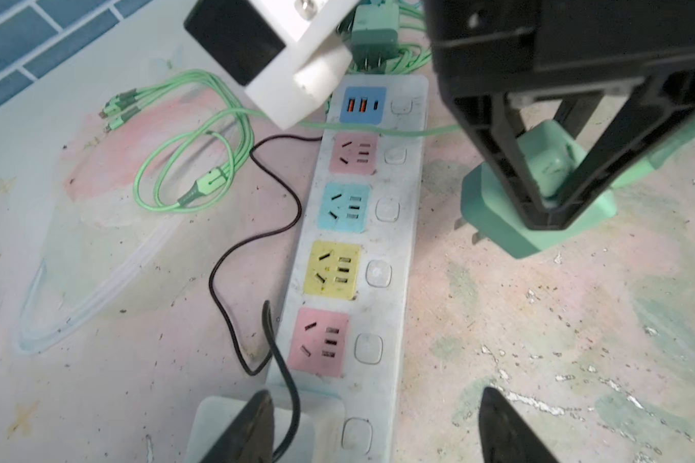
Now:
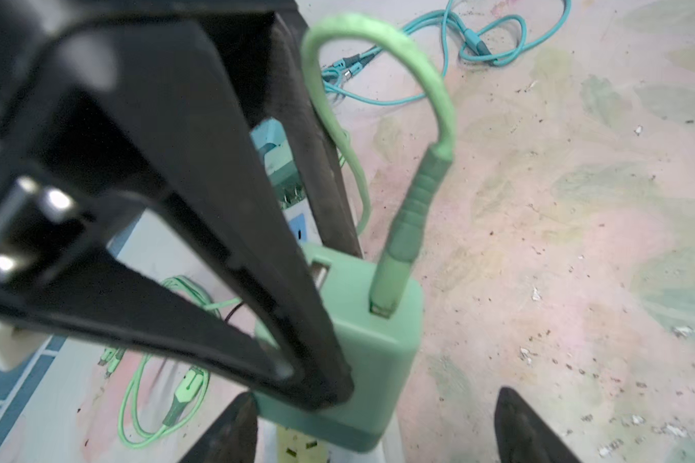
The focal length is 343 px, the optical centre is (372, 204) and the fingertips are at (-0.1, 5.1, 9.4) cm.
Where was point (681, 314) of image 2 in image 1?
[656, 320]
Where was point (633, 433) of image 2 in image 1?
[585, 375]
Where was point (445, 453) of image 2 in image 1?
[439, 332]
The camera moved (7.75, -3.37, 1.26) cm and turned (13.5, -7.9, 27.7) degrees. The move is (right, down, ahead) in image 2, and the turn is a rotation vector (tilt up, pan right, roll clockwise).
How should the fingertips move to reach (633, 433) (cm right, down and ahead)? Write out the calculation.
Match in image 1: (585, 375)
Lens distortion: small, but non-square pixels can throw off triangulation
Depth ≈ 15.3 cm
Right of the camera ≈ 11.7 cm
Down from the camera ≈ 9.5 cm
Offset = (right, down, depth) - fingertips = (11.7, 9.5, 15.3) - (-0.1, 5.1, 9.4) = (11.8, 4.4, 5.9) cm
Between the fingers? no
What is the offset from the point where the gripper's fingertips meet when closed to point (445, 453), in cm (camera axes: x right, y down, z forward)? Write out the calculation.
Match in image 1: (439, 332)
Lens distortion: small
Without the rotation = (439, 332) rotated by (-13.5, 7.9, -27.7) degrees = (582, 372)
Disparity in x = 582 - 445 = 137 px
Pixels from centre = 582 - 372 = 210 px
Depth = (focal length · move right - pixels from centre · move ahead) / disparity = (343 · 7.75 - 210 · 1.26) / 137 = (2658.25 - 264.6) / 137 = 2393.65 / 137 = 17.5 cm
Right of the camera ≈ 3.7 cm
Down from the camera ≈ 11.8 cm
Offset = (right, down, depth) - fingertips = (3.7, 11.8, 17.5) - (-0.1, 5.1, 9.4) = (3.8, 6.7, 8.1) cm
Between the fingers? no
